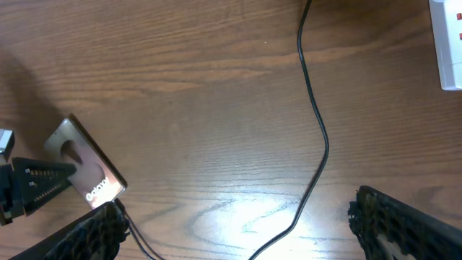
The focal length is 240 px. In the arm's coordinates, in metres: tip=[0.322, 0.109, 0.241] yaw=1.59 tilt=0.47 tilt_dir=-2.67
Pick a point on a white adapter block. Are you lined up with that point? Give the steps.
White adapter block: at (448, 36)
Going straight down, the gripper lands at: (267, 151)
Offset right in the picture ≈ 0.204 m
Offset up in the picture ≈ 0.138 m
Picture right, in the arm's axes = (cos(yaw), sin(yaw)) = (cos(1.59), sin(1.59)) = (-0.019, 1.000)
Picture up, in the arm's axes = (-sin(yaw), cos(yaw)) = (-1.000, -0.019)
Move = offset right × picture right + offset up × picture up = 0.204 × (-0.019, 1.000) + 0.138 × (-1.000, -0.019) = (-0.142, 0.201) m
Target = tip + move = (0.322, 0.109) + (-0.142, 0.201) = (0.180, 0.310) m
Distance to move = √((-0.142)² + 0.201²) = 0.246 m
Lined up (within 0.02 m)? 0.246 ≥ 0.02, so no
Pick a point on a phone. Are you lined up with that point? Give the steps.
Phone: at (97, 180)
Going straight down, the gripper lands at: (267, 151)
Offset right in the picture ≈ -0.285 m
Offset up in the picture ≈ -0.057 m
Picture right, in the arm's axes = (cos(yaw), sin(yaw)) = (cos(1.59), sin(1.59)) = (-0.019, 1.000)
Picture up, in the arm's axes = (-sin(yaw), cos(yaw)) = (-1.000, -0.019)
Move = offset right × picture right + offset up × picture up = -0.285 × (-0.019, 1.000) + (-0.057) × (-1.000, -0.019) = (0.062, -0.284) m
Target = tip + move = (0.322, 0.109) + (0.062, -0.284) = (0.384, -0.175) m
Distance to move = √(0.062² + (-0.284)²) = 0.291 m
Lined up (within 0.02 m)? 0.291 ≥ 0.02, so no
